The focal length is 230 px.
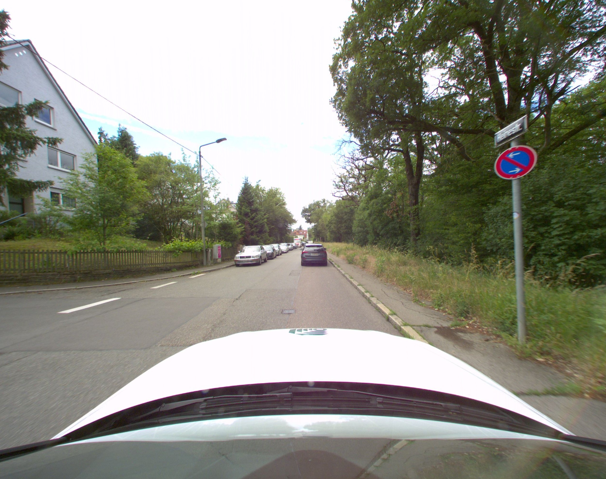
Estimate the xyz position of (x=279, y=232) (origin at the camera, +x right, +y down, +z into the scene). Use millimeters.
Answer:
(-4704, -1395, 47066)

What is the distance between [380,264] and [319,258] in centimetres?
558

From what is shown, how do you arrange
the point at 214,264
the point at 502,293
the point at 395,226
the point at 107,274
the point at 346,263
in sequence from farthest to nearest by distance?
the point at 395,226, the point at 214,264, the point at 346,263, the point at 107,274, the point at 502,293

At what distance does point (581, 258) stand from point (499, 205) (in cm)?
247

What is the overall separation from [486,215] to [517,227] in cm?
154

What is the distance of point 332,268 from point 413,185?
10.6m

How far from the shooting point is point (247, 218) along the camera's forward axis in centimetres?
3047

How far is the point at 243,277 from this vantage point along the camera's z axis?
10.5 metres

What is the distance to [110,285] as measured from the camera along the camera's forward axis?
875 cm

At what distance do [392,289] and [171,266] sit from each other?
1121 centimetres

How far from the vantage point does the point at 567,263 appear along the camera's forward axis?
636cm

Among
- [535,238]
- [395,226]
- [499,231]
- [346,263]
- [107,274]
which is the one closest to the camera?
[535,238]

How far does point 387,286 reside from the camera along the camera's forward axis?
734cm

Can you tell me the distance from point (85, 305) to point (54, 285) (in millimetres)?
4218

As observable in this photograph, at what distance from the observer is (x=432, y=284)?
5692 mm

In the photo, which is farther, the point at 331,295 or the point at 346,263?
the point at 346,263

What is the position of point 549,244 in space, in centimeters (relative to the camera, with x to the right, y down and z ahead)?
(710, 14, 663)

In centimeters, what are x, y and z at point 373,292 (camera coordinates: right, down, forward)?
(194, 146, 643)

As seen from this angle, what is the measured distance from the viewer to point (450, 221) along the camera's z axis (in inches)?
453

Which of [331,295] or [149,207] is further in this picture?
[149,207]

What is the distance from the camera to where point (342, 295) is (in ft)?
21.9

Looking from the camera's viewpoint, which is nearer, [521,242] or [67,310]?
[67,310]

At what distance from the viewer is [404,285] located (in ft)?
22.8
